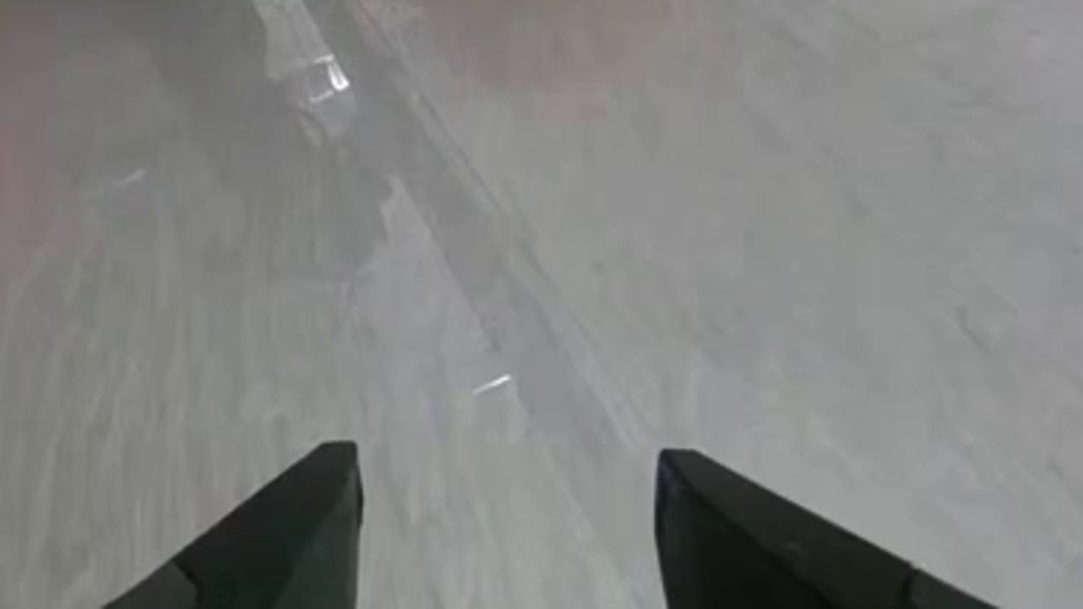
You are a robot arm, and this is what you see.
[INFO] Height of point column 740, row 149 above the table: 0.000 m.
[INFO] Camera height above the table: 0.172 m.
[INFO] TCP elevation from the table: 0.083 m.
